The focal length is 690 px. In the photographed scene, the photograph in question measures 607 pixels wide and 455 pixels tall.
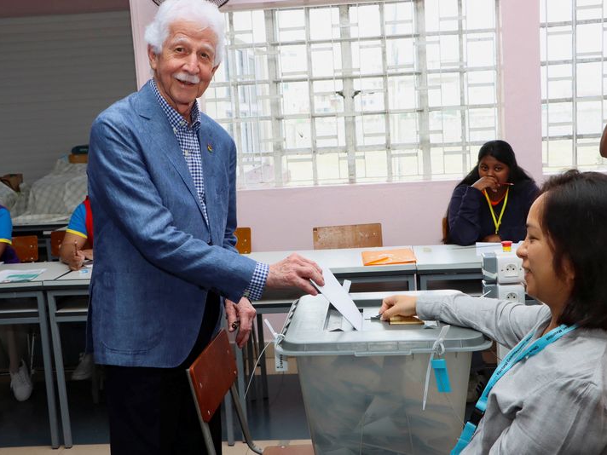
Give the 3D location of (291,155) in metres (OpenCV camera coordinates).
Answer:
(-0.08, -0.49, 4.70)

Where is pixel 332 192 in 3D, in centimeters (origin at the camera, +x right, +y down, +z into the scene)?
(19, -22, 449)

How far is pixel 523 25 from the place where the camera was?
13.9ft

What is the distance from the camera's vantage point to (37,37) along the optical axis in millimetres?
7121

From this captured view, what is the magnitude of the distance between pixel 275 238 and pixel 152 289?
9.63ft

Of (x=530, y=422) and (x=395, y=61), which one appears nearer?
(x=530, y=422)

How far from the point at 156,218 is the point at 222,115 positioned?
324 centimetres

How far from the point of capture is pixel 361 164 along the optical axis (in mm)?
4688

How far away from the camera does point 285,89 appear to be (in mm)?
4623

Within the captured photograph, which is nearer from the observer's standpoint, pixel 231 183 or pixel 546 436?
pixel 546 436

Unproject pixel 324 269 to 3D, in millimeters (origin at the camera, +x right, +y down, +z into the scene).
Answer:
(49, 99, 1615)

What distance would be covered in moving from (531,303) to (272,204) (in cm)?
206

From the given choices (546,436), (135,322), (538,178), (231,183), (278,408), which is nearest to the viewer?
(546,436)

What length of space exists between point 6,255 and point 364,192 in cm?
219

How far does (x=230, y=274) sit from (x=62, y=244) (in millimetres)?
2324

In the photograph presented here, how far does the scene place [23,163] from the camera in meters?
7.26

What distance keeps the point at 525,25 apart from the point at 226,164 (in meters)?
3.05

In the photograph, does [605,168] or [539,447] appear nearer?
[539,447]

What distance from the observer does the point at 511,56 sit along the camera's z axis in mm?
4269

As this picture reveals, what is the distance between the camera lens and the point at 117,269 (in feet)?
5.23

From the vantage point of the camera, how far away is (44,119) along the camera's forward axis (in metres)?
7.23

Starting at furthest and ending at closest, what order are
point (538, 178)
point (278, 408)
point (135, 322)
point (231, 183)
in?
1. point (538, 178)
2. point (278, 408)
3. point (231, 183)
4. point (135, 322)

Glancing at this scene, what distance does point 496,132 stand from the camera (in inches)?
179
